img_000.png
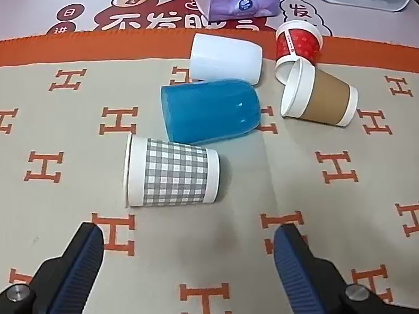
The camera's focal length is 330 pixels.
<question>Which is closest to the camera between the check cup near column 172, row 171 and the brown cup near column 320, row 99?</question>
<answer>the check cup</answer>
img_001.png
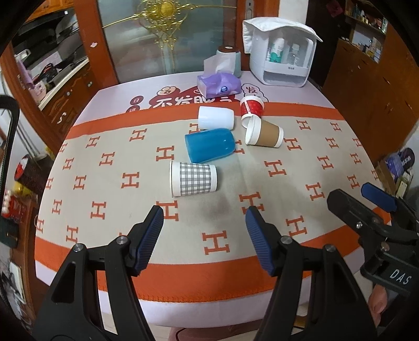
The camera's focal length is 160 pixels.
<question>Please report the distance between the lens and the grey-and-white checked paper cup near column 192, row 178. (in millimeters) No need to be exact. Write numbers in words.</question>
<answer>two hundred ninety-seven millimetres</answer>
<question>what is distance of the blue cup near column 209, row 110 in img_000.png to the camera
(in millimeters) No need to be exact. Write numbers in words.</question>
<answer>three hundred fifty-six millimetres</answer>
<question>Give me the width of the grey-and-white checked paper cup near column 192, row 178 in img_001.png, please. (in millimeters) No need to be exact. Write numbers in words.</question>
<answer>sixty-one millimetres</answer>
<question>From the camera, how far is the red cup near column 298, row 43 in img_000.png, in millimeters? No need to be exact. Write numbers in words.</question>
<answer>four hundred twenty-three millimetres</answer>
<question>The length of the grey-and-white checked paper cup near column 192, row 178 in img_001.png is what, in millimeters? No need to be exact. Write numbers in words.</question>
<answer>ninety millimetres</answer>
